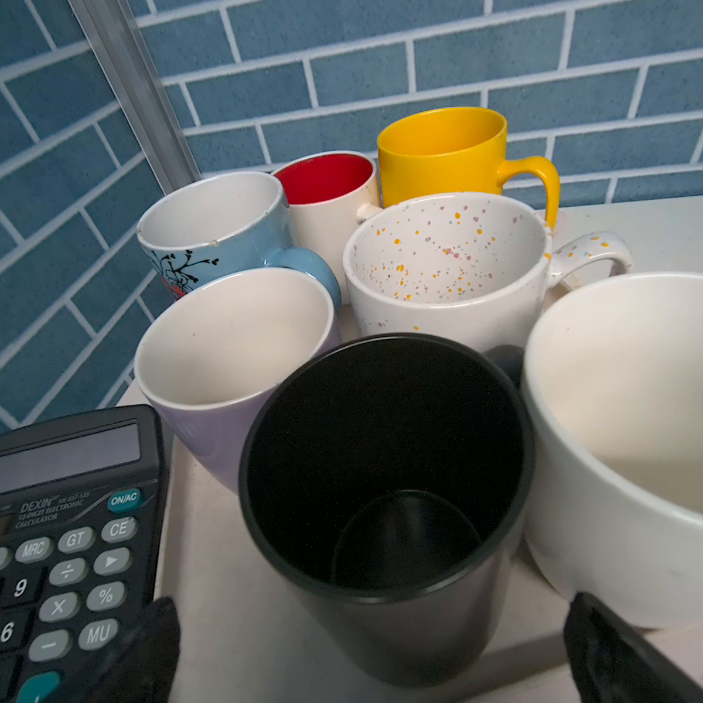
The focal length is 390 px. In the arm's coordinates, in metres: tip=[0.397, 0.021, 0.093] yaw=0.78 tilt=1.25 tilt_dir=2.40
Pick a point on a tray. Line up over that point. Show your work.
Tray: at (212, 579)
Where the gripper would land: (368, 609)
Offset right in the image ≈ -0.084 m
Offset up in the image ≈ 0.038 m
Image right, in the arm's axes = (cos(yaw), sin(yaw)) = (cos(0.78), sin(0.78)) = (0.711, 0.703)
Image up, in the arm's axes = (-sin(yaw), cos(yaw)) = (-0.703, 0.711)
Move = offset right × image right + offset up × image up = -0.084 × (0.711, 0.703) + 0.038 × (-0.703, 0.711) = (-0.086, -0.032) m
Target = tip + move = (0.397, 0.021) + (-0.086, -0.032) = (0.311, -0.011) m
Length of the move = √((-0.086)² + (-0.032)²) = 0.092 m
Lined up already (within 0.02 m)? 0.092 ≥ 0.02, so no
